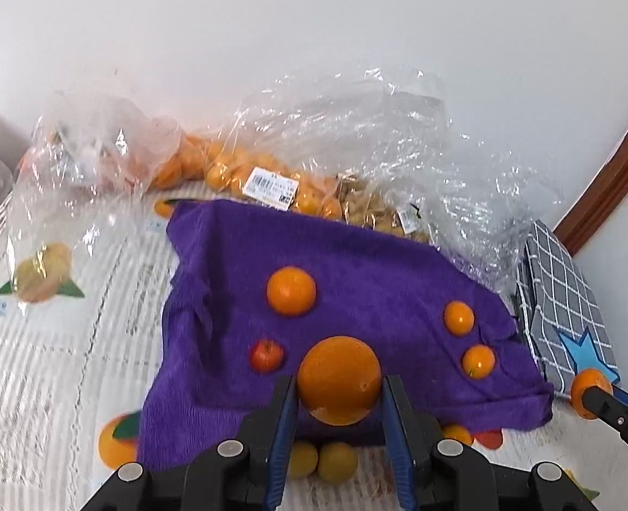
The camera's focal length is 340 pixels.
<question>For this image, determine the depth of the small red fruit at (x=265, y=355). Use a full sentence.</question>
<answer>Relative to the camera, the small red fruit at (x=265, y=355) sits at a depth of 218 millimetres.</answer>
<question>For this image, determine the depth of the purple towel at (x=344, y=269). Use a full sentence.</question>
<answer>Relative to the camera, the purple towel at (x=344, y=269) sits at a depth of 344 millimetres.</answer>
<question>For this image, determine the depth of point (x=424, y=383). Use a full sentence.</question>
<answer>Relative to the camera, point (x=424, y=383) sits at a depth of 263 millimetres.</answer>
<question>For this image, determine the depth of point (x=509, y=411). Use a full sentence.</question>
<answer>Relative to the camera, point (x=509, y=411) sits at a depth of 233 millimetres.</answer>
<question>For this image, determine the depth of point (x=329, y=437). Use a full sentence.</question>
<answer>Relative to the camera, point (x=329, y=437) sits at a depth of 185 millimetres.</answer>
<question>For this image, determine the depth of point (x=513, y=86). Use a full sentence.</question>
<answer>Relative to the camera, point (x=513, y=86) sits at a depth of 406 millimetres.</answer>
